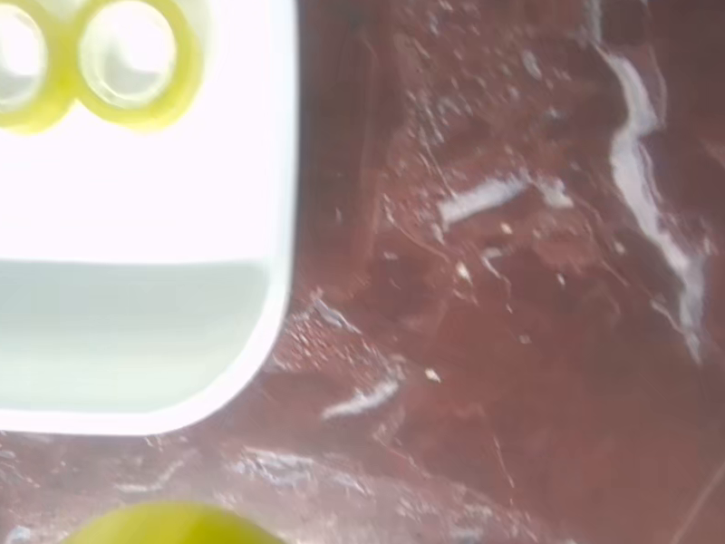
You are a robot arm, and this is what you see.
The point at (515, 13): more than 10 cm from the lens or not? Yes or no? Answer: yes
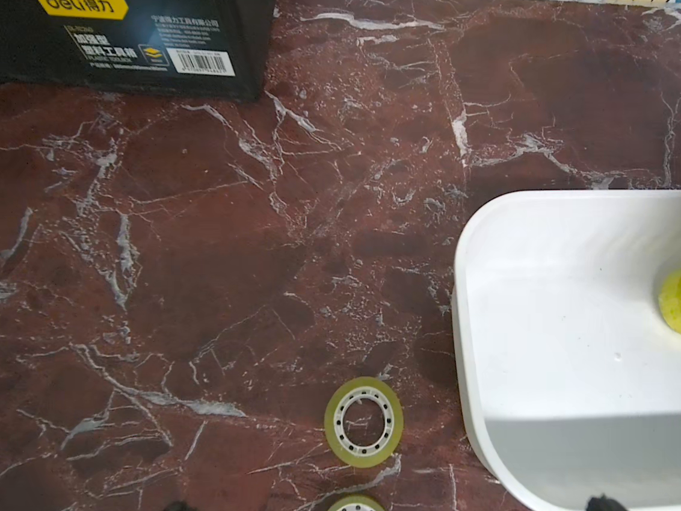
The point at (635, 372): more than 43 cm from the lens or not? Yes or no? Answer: no
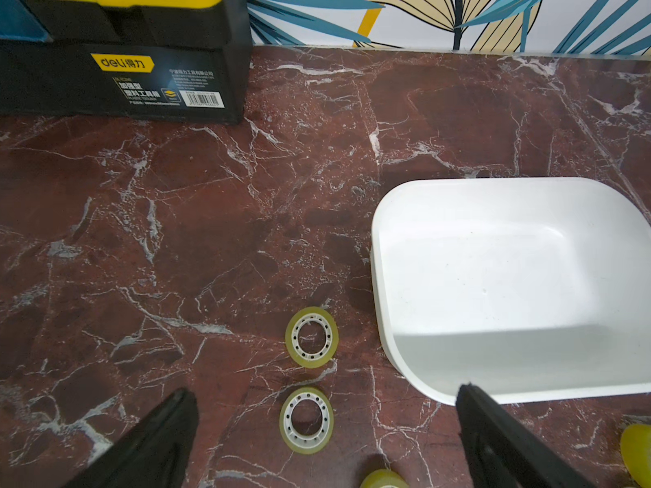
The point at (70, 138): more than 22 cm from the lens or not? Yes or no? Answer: yes
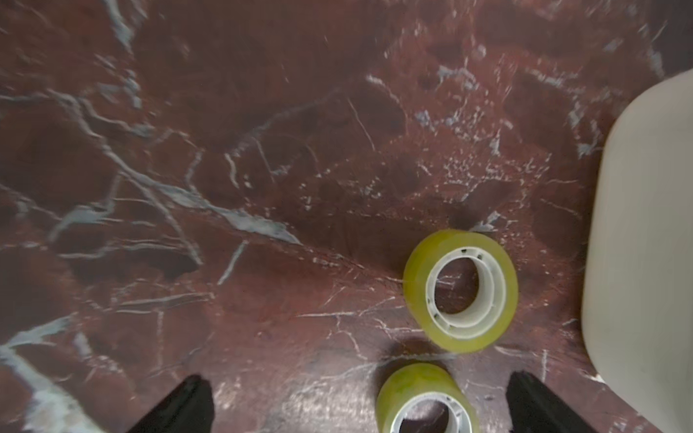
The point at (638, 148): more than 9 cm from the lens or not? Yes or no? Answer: yes
